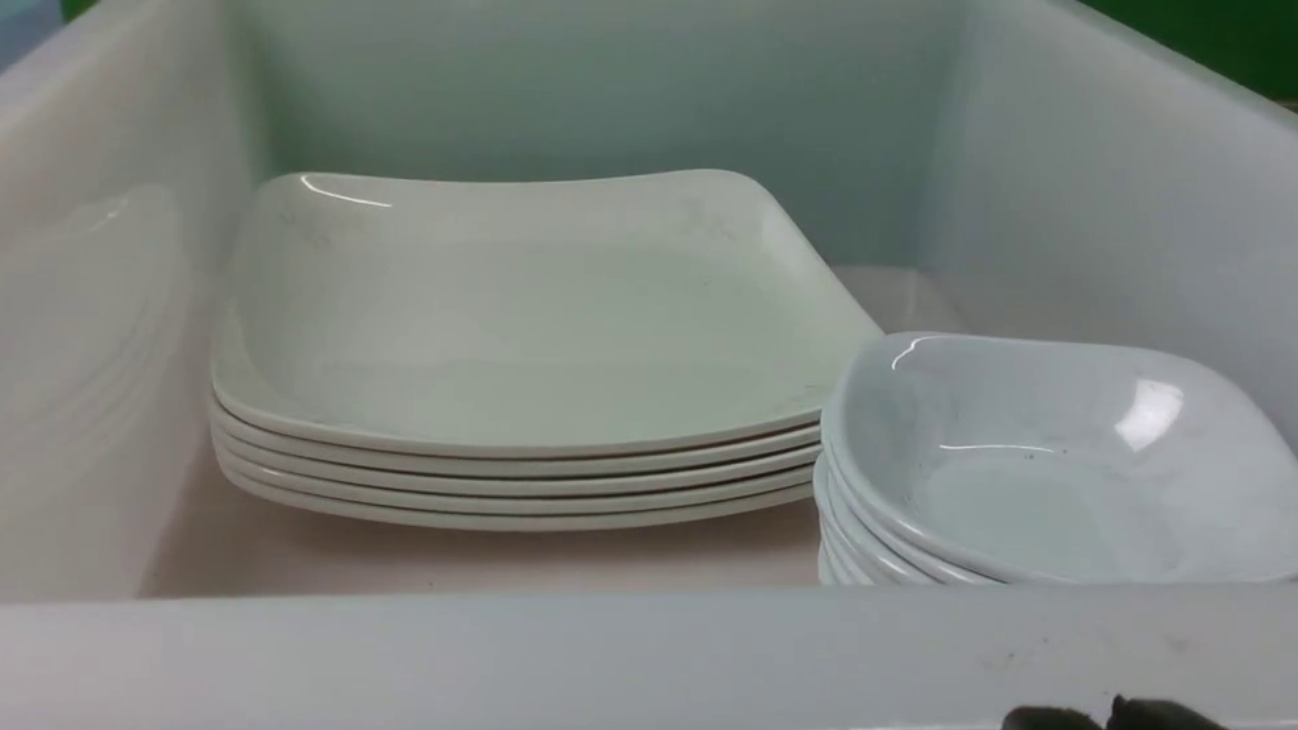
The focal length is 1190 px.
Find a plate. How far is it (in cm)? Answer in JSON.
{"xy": [614, 314], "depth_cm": 46.8}
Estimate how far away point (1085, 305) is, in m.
0.44
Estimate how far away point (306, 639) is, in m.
0.14
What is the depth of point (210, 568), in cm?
36.6
